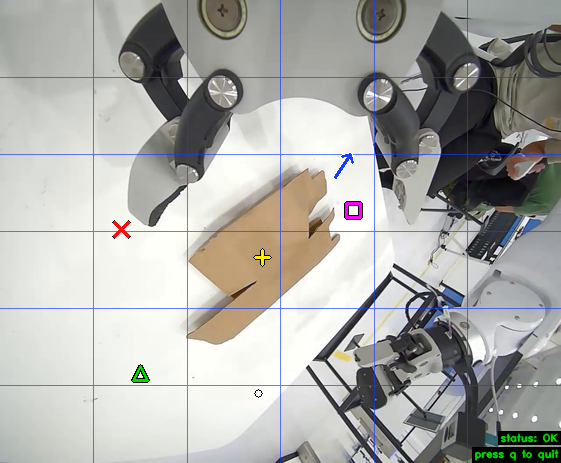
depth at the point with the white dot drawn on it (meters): 0.41
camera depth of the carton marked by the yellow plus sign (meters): 0.23
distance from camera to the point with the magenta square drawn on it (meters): 0.32
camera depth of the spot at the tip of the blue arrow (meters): 0.27
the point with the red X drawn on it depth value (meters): 0.16
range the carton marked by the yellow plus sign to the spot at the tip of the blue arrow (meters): 0.17
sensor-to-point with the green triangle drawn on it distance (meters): 0.23
